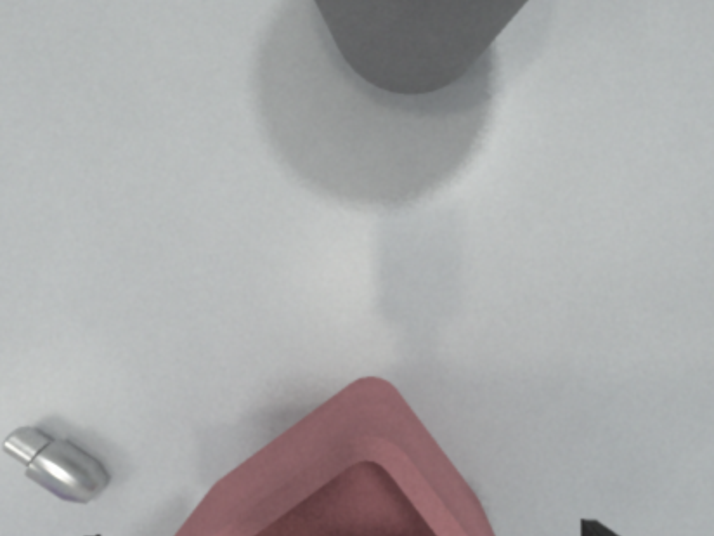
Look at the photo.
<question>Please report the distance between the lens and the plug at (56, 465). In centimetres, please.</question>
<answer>It's about 18.1 centimetres away.</answer>
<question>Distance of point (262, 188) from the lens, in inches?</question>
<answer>About 7.6 inches.</answer>
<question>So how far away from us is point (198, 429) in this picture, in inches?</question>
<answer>About 7.6 inches from the camera.</answer>
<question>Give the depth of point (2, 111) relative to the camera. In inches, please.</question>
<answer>That's 7.8 inches.</answer>
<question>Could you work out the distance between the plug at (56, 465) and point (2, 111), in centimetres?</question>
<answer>The distance is about 13.3 centimetres.</answer>
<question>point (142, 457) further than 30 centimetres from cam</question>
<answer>No</answer>
